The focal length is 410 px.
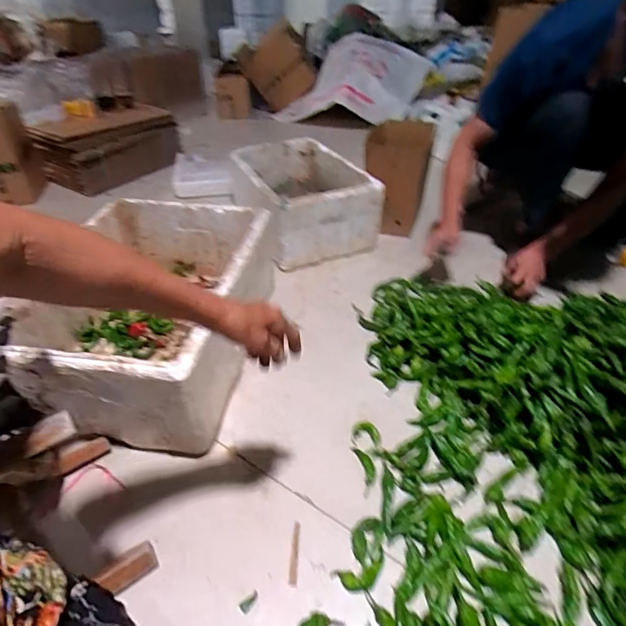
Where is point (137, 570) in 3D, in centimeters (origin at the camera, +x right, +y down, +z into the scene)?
(-26.2, 38.3, 59.9)

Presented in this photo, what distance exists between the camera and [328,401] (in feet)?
2.895

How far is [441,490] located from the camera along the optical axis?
713 millimetres

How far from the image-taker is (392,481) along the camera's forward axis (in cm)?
72.1

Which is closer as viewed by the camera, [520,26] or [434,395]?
[434,395]

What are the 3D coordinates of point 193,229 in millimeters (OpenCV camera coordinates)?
(-327, -228, 1093)

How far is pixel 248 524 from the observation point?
68.4cm

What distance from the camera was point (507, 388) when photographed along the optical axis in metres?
0.774

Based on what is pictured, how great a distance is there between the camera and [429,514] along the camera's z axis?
0.697 m

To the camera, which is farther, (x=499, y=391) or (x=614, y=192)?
(x=614, y=192)

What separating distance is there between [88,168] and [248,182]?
0.660m

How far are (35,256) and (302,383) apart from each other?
26.19 inches

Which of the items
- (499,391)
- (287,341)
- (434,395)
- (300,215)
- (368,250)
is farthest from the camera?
(368,250)

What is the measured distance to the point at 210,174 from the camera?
5.560 ft

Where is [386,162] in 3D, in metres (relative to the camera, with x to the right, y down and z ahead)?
(0.225, -0.464, 1.257)

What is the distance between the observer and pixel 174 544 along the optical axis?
25.80 inches

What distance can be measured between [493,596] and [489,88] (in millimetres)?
1054

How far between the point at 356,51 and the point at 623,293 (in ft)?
5.692

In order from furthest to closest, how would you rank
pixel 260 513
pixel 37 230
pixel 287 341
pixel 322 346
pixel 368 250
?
pixel 368 250
pixel 322 346
pixel 260 513
pixel 287 341
pixel 37 230

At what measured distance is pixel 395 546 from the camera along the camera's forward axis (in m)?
0.660

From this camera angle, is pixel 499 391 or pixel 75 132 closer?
pixel 499 391

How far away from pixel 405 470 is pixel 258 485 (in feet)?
0.878

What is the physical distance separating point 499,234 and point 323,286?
23.38 inches
